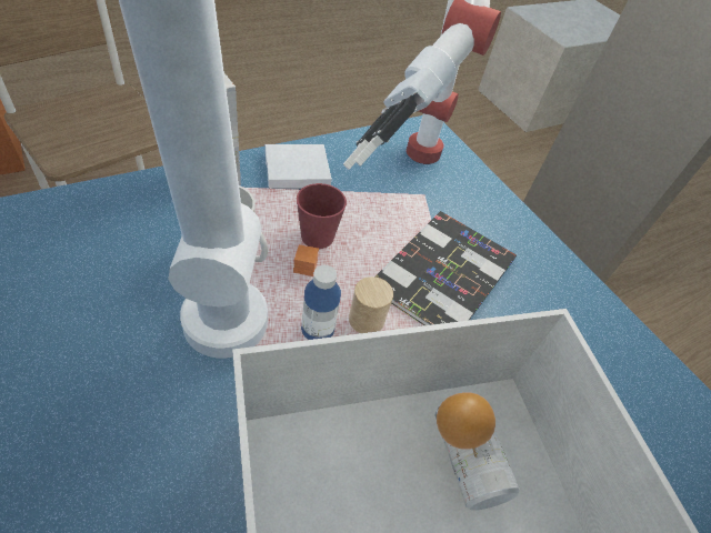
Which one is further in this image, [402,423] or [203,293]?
[402,423]

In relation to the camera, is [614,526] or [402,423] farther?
[402,423]

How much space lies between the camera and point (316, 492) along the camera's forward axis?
1.942ft

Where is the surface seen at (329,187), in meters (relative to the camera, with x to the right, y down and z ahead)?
(-0.043, -0.132, 0.824)

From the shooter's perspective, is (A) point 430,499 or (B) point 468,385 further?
(B) point 468,385

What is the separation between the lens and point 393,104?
2.184 feet

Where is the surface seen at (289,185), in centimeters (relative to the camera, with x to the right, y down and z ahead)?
(-12.4, -15.1, 93.1)

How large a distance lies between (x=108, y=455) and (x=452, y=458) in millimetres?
413

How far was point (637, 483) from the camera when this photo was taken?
0.514 metres

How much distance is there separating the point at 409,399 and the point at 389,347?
0.499 feet

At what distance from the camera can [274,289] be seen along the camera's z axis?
0.779 meters

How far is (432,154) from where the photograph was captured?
1023 millimetres

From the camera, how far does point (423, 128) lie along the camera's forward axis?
1.000 meters

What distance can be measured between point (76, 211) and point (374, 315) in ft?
1.759

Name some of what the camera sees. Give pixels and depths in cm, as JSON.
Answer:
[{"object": "box", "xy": [296, 166], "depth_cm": 94.7}, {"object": "cylinder", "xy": [370, 304], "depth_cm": 69.5}, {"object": "cup", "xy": [320, 205], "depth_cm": 85.1}, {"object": "book", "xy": [444, 272], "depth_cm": 83.4}]

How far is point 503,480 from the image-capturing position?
0.565 meters

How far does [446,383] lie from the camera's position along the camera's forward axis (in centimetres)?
68.9

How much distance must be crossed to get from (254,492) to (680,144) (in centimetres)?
159.2
